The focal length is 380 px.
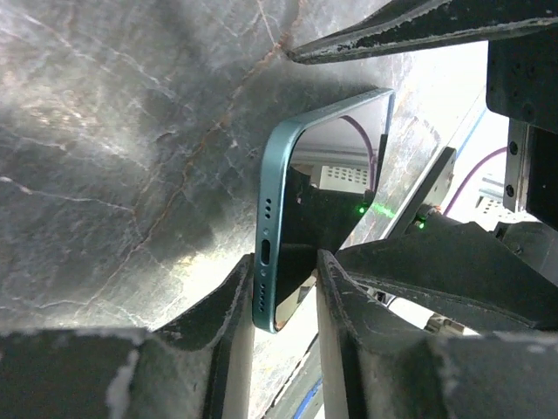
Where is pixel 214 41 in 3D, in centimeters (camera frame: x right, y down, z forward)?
(-1.9, -5.0, 11.2)

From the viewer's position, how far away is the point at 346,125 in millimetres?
143

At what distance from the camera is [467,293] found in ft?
0.45

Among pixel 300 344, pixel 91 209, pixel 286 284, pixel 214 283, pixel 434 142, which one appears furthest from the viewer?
pixel 434 142

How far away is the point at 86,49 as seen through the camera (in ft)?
0.28

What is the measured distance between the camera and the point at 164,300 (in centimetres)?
13.9

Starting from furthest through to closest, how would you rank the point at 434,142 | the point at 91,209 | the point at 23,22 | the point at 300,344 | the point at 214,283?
the point at 434,142 > the point at 300,344 > the point at 214,283 > the point at 91,209 > the point at 23,22

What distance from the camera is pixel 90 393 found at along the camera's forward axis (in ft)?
0.11

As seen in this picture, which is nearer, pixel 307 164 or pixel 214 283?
pixel 307 164

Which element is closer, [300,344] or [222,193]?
[222,193]

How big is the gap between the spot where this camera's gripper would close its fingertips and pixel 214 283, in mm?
35

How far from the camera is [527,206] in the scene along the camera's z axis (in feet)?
0.53

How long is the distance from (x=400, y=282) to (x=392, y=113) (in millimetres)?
126

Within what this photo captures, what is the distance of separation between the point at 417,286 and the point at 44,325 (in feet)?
0.41

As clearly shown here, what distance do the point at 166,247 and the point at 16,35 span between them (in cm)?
7.3

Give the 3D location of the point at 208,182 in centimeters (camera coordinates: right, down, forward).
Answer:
(-2.4, -0.9, 13.3)

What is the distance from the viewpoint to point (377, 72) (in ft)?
0.66

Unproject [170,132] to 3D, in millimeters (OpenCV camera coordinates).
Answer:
(-32, -23, 113)

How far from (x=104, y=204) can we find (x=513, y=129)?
15.6 centimetres

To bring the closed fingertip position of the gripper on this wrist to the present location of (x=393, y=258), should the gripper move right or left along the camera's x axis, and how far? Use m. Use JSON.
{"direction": "right", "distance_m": 0.046}

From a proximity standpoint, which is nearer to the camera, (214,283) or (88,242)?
(88,242)

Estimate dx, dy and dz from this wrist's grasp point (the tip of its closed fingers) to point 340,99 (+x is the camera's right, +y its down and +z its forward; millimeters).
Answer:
(25, -72, 32)

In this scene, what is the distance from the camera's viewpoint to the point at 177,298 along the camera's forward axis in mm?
143

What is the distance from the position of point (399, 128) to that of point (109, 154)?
206 mm

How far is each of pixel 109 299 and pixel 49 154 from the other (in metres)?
0.05

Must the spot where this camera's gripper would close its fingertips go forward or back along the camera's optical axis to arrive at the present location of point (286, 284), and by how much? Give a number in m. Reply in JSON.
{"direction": "back", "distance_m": 0.025}

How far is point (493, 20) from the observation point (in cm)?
9.3
